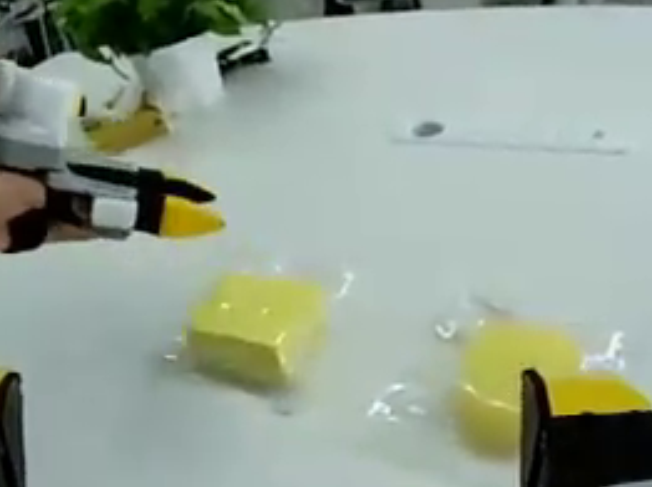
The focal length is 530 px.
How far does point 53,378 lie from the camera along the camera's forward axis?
40.5 centimetres

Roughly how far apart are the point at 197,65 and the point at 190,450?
0.67m

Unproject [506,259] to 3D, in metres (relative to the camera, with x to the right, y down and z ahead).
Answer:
(0.151, 0.017, 0.423)

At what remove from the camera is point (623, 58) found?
0.68 metres

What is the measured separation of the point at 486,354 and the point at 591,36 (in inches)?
28.89

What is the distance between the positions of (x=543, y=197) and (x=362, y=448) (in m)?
0.30

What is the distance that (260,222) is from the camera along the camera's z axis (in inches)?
21.56

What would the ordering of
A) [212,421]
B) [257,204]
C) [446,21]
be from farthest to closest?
[446,21] → [257,204] → [212,421]

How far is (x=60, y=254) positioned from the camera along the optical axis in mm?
569

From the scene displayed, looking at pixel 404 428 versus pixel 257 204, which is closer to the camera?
pixel 404 428

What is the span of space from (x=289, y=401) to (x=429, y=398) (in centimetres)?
9.5

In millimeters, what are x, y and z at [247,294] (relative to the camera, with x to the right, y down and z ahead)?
(-58, 39, 395)

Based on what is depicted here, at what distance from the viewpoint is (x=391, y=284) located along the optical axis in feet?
1.42

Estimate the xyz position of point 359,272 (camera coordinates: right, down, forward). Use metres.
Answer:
(0.029, 0.025, 0.455)

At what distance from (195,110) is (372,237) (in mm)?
509

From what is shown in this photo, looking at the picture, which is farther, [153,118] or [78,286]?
[153,118]

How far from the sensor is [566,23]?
85.9 centimetres

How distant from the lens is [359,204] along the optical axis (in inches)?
21.15

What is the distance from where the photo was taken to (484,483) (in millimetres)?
277

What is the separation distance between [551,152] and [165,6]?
0.57 meters

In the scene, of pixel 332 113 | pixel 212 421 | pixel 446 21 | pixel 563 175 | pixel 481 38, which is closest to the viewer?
pixel 212 421

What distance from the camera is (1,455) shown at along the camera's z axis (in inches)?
3.04

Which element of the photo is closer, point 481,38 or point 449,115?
point 449,115
